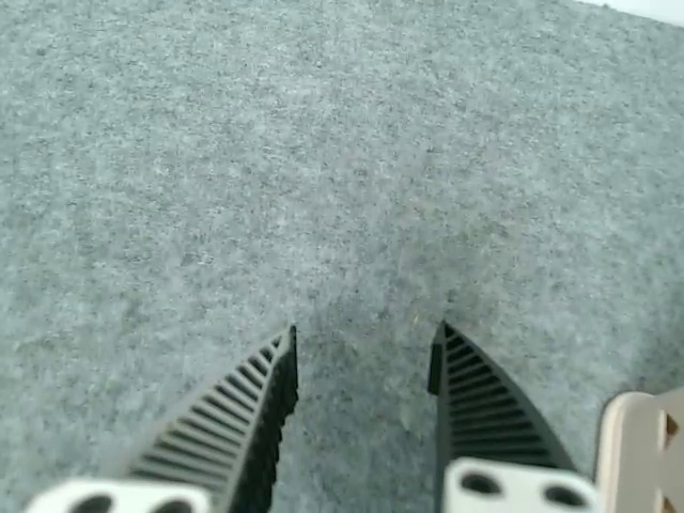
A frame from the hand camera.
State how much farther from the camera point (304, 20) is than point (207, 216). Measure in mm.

Around 33 mm

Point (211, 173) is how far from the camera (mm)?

Around 191 mm

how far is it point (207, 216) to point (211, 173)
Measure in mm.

Around 18 mm

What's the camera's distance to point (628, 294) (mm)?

Around 192 mm

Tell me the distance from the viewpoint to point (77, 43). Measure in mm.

Around 201 mm

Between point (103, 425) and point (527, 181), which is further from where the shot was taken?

Point (527, 181)

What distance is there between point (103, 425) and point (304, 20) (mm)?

Around 183 mm

